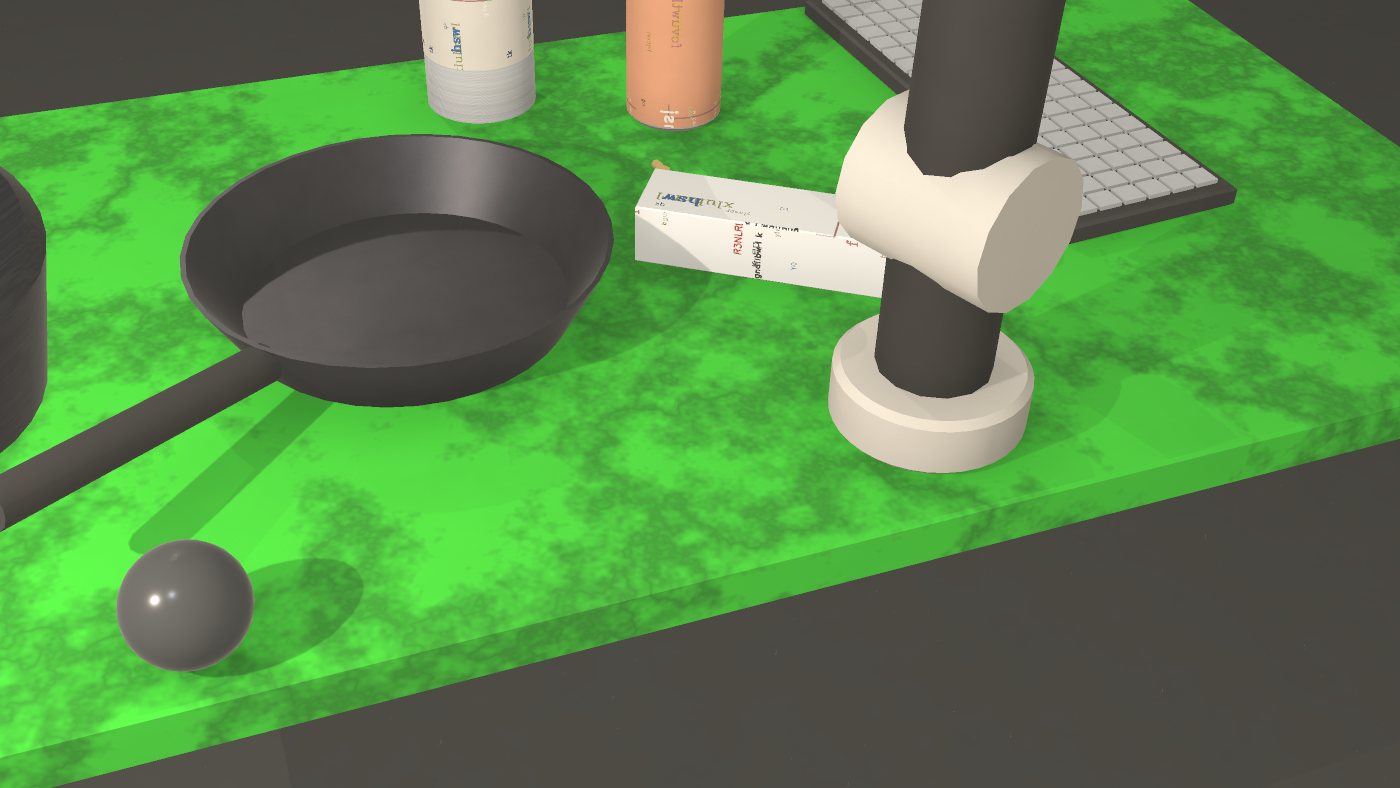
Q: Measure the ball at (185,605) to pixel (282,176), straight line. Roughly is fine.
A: 366 millimeters
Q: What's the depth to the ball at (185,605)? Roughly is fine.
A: 641 millimeters
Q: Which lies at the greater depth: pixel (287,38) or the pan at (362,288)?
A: pixel (287,38)
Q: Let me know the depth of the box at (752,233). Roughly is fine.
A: 907 millimeters
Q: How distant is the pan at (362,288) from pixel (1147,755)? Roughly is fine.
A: 883 millimeters
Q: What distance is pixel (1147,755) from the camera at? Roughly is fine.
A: 1410 millimeters
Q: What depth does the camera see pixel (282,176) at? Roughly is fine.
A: 931 millimeters
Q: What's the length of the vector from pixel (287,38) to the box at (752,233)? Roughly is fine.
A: 1811 millimeters
